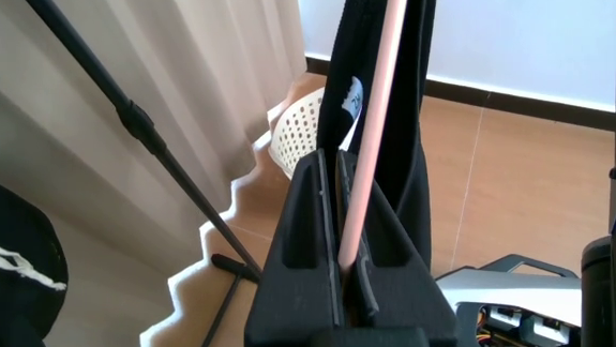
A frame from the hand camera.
The point at (441, 221) — depth?

116.9 cm

camera distance: the point at (506, 330) less than the point at (447, 34)? Return a boolean.

true

Is the point at (90, 1) or is the point at (573, 43) the farther one from the camera?

the point at (573, 43)

Determine whether the point at (225, 302) is positioned at a distance of less than 50 cm from the camera. Return a boolean.

false

How far away does the point at (101, 104) sit from the point where this was shot?

67.8 cm

Straight-line distance, the point at (506, 330) to the point at (225, 302)?

79.8 cm

How far is the point at (101, 104) from the point at (90, 1)?

18.5 cm

